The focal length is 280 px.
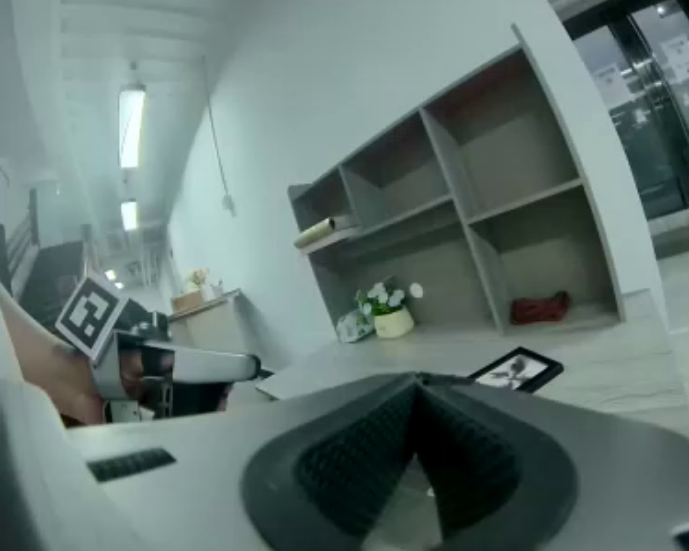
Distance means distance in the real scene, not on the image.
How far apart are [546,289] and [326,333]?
3.382ft

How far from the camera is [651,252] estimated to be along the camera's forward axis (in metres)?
0.350

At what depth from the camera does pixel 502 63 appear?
376 mm

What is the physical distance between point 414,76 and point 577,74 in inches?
17.36

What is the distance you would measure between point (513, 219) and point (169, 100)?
312.8 cm

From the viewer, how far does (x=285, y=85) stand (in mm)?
1094

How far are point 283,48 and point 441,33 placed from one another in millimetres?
858

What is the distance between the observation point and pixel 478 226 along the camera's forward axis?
56.7cm

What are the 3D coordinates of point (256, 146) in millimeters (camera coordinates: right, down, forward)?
(-506, -683, 1416)

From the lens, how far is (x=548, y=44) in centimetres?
35.9

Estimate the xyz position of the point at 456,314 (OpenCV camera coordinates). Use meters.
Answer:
(0.330, 0.127, 0.781)

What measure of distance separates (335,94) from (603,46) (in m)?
3.254

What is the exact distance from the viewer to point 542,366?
0.370m

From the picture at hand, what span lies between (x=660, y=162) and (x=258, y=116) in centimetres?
362.5

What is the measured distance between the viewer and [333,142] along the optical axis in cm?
95.6

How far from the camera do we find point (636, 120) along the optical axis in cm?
149.6

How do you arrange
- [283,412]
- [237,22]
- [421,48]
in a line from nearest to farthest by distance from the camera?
[283,412]
[421,48]
[237,22]

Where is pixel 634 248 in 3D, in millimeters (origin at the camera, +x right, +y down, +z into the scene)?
(598, -32, 374)

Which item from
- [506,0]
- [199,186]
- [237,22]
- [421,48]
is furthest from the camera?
[199,186]

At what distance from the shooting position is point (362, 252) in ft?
3.249

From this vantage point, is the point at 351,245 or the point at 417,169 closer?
the point at 417,169

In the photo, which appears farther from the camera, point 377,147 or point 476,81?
point 377,147
